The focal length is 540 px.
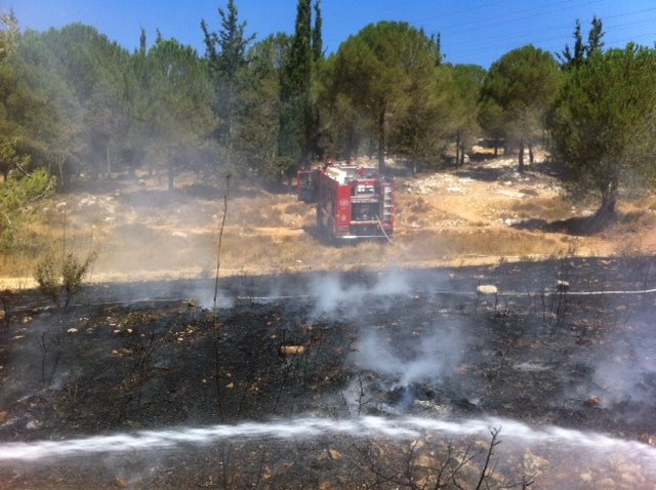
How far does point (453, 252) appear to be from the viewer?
16.9 meters

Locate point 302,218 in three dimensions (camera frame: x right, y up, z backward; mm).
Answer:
(-1136, 1182, -24578)

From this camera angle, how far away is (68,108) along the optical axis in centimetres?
2608

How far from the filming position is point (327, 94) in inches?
1238

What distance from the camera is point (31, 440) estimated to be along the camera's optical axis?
5891mm

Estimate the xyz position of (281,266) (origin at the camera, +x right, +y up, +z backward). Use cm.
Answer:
(-132, -59, -1534)

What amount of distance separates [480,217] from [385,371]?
18.3 metres

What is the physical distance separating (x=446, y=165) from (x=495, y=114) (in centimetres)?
633

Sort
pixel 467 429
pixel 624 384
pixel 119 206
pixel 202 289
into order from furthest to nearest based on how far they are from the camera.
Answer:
pixel 119 206 > pixel 202 289 > pixel 624 384 > pixel 467 429

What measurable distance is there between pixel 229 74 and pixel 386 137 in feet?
32.2

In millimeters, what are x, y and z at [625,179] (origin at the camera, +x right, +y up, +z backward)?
(10420, 2278, -19016)

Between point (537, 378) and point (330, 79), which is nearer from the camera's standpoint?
point (537, 378)

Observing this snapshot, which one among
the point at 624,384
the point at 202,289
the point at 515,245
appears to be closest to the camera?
the point at 624,384

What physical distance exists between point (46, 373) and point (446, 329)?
6.23m

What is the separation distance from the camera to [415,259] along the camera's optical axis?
52.7 ft

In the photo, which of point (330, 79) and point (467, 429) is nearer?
point (467, 429)

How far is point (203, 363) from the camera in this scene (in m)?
7.87

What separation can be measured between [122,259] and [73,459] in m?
11.0

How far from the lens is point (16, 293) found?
39.6ft

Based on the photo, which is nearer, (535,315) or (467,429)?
(467,429)

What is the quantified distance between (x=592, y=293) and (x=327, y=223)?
9.00 meters

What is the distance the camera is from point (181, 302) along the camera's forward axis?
11.2 m

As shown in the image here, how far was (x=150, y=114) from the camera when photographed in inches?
1046
